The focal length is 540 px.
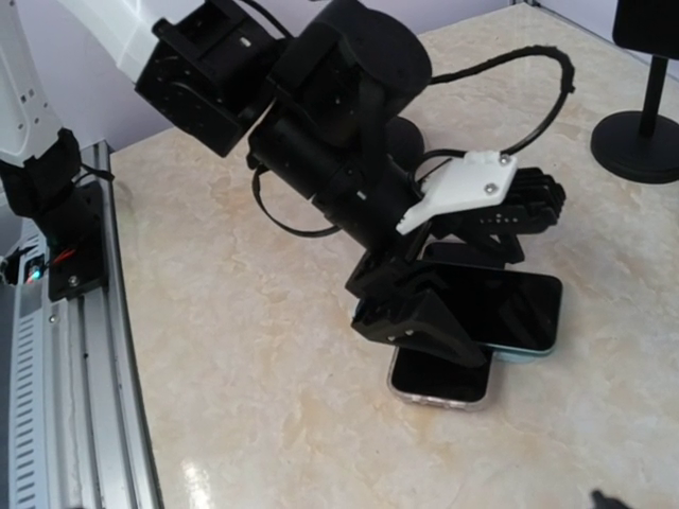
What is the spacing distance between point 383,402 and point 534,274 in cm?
15.3

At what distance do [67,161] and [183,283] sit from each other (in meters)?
0.18

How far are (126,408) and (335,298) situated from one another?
0.668ft

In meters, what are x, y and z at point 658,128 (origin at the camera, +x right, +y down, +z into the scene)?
(0.344, -0.134, 0.516)

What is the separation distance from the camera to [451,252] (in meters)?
0.45

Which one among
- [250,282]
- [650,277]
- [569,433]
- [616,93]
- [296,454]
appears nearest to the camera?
[569,433]

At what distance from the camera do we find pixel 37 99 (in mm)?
463

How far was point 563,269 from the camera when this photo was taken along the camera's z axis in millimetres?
445

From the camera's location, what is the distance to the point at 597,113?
0.58 meters

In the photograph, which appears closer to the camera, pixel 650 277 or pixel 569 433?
pixel 569 433

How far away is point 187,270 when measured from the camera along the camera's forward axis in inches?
21.09

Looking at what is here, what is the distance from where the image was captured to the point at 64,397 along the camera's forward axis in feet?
1.48

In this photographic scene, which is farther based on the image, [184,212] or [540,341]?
[184,212]

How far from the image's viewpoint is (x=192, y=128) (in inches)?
12.73

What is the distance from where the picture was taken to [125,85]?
2.404 ft

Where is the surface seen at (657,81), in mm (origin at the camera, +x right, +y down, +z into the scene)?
(311, -168, 462)

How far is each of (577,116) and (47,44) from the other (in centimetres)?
68.3

